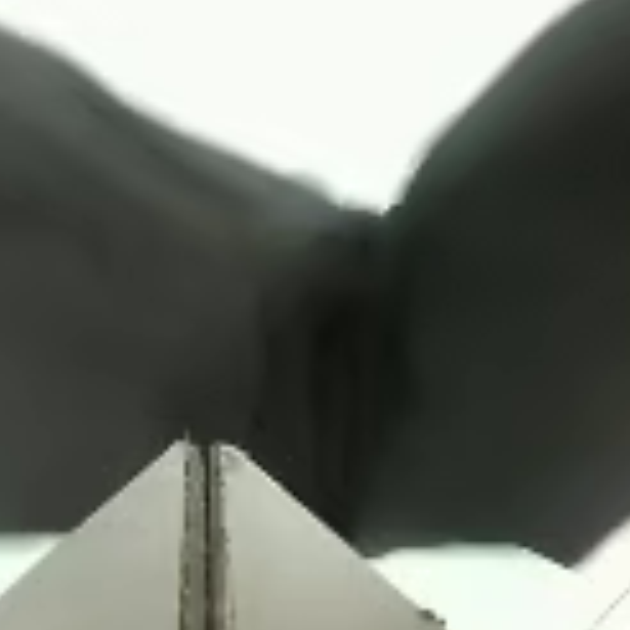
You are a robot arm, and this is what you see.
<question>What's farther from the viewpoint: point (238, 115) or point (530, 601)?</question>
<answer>point (530, 601)</answer>
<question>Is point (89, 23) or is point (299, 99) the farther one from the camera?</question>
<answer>point (299, 99)</answer>
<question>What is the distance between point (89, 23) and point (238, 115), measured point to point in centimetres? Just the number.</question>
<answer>7.9</answer>
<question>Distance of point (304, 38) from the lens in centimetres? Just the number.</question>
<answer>52.1</answer>
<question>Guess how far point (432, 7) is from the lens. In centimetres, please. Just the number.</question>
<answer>59.4</answer>
